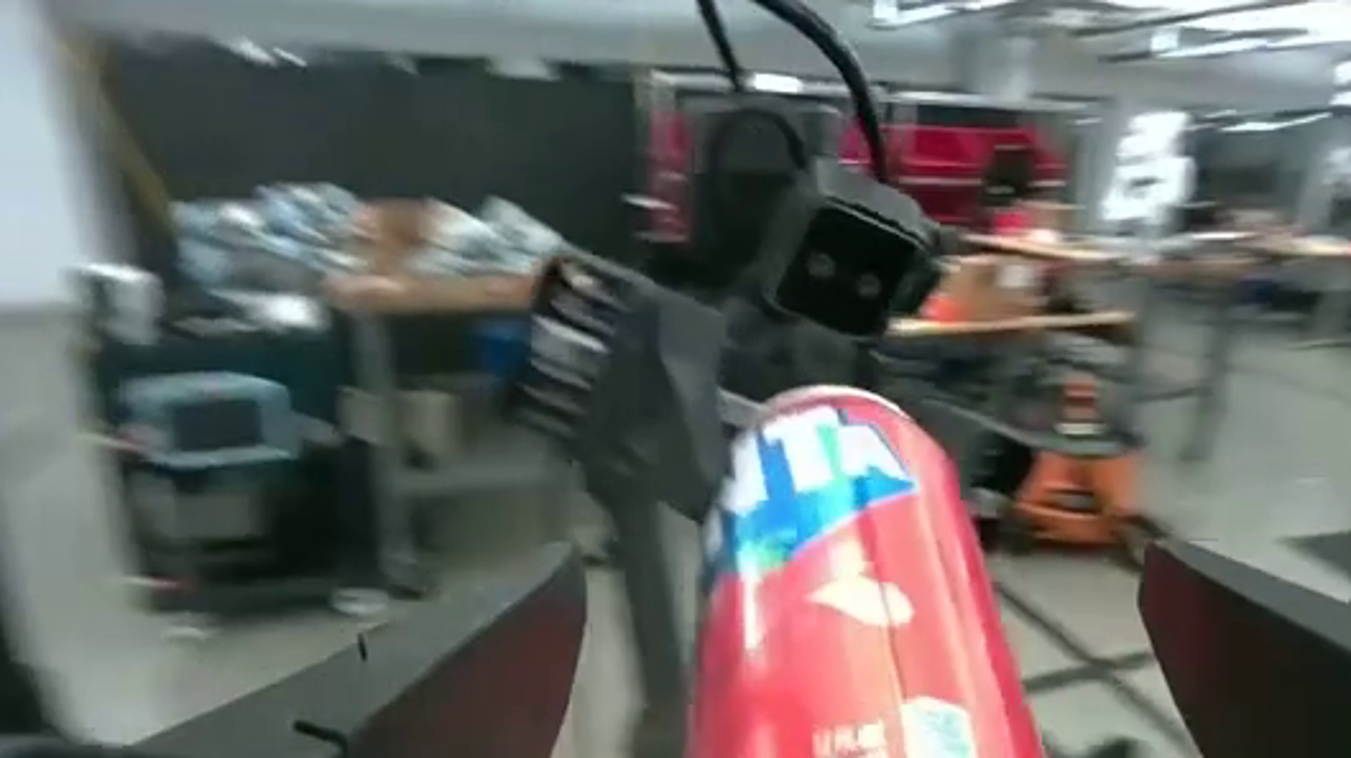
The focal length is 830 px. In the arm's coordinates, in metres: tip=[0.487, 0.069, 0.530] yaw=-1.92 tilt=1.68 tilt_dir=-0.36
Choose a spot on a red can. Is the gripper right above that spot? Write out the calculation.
Red can: pixel (864, 749)
Where the gripper would land: (867, 750)
Offset right in the picture ≈ 0.000 m
Offset up in the picture ≈ 0.001 m
Picture right, in the arm's axes = (cos(yaw), sin(yaw)) = (cos(-1.92), sin(-1.92)) = (-0.342, -0.940)
Picture up, in the arm's axes = (-sin(yaw), cos(yaw)) = (0.940, -0.342)
Move = offset right × picture right + offset up × picture up = 0.000 × (-0.342, -0.940) + 0.001 × (0.940, -0.342) = (0.001, 0.000) m
Goal = tip + move = (0.487, 0.069) + (0.001, 0.000) = (0.488, 0.069) m
Length of the move = √(0.001² + 0.000²) = 0.001 m
Lined up (within 0.02 m)? 0.001 < 0.02, so yes
